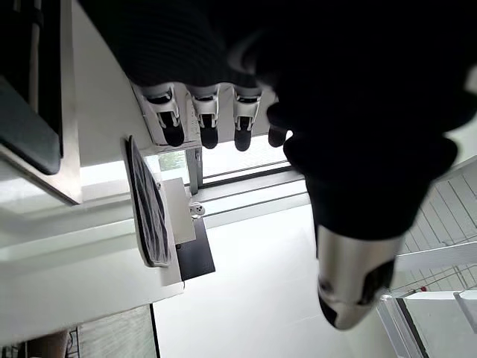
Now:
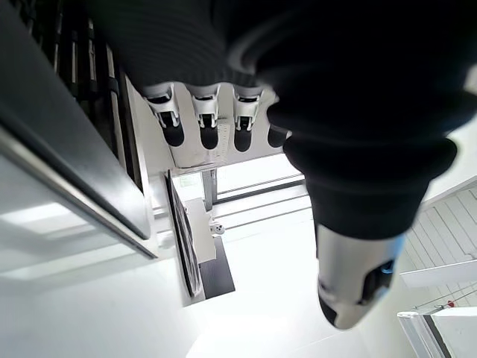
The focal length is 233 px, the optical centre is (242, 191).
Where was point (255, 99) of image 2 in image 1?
on the gripper
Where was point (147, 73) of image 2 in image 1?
on the gripper
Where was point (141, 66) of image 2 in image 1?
on the gripper
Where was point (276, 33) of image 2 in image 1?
on the gripper
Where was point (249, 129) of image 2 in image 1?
on the gripper
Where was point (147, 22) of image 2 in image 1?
on the gripper
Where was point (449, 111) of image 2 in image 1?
on the gripper
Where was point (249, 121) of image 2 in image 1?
on the gripper
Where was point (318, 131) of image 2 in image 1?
on the gripper
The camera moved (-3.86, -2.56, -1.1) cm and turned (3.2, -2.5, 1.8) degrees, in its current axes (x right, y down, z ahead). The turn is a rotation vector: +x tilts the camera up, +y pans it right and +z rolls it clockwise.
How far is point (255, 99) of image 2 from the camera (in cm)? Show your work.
In image 1: it moves with the camera, so can't triangulate
Depth ≈ 15.5 cm
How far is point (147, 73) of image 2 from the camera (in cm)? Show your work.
In image 1: it moves with the camera, so can't triangulate
Depth ≈ 8.3 cm
